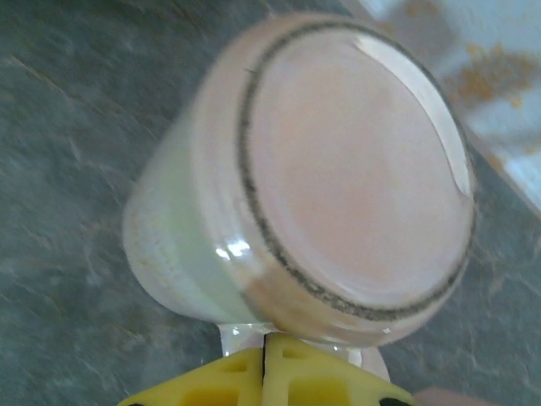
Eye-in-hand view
Quick one: depth of the point at x=504, y=331? (Unit: inches) Just the number.
11.1
Does the gap between the lens and the point at x=446, y=44 exceed 4 inches?
Yep
Find a pale pinkish-white mug. Give the pixel, then the depth in inches.
x=343, y=173, 3.4 inches
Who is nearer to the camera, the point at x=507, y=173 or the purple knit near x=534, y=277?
Not found
